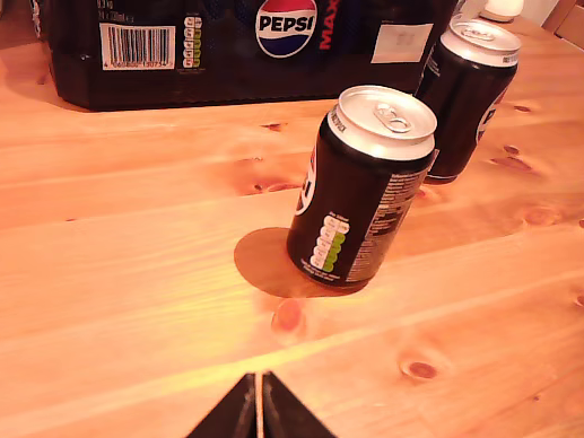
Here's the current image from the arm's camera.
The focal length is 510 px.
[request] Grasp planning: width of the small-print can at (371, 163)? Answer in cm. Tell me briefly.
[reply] Something like 6.1 cm.
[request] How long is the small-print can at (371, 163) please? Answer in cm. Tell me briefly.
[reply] Around 12.0 cm long.
